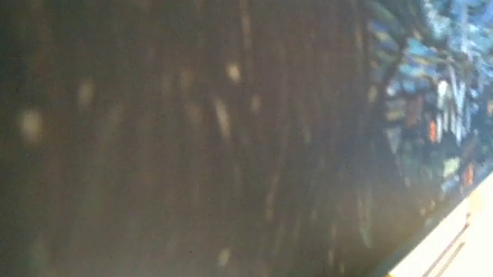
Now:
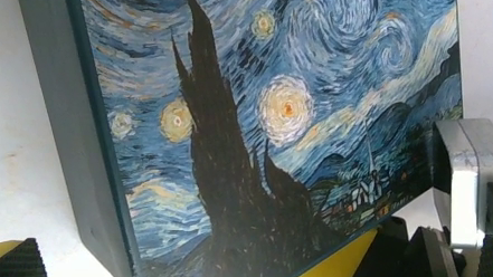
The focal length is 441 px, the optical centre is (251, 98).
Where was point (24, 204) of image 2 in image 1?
out of view
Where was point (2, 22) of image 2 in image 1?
out of view
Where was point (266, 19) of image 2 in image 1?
out of view
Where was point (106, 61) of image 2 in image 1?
out of view
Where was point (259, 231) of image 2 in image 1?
moved
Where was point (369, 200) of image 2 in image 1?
moved
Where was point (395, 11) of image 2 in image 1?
out of view
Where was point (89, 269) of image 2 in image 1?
out of view
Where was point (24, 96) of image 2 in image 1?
out of view
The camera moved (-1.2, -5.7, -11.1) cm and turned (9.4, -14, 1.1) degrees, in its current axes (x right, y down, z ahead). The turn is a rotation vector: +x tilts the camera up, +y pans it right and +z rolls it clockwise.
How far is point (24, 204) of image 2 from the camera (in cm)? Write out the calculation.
Match in image 1: out of view, so can't triangulate
Depth by eye ≈ 16.9 cm
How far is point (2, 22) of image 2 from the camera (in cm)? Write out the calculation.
Match in image 1: out of view, so can't triangulate
Depth by eye ≈ 16.0 cm
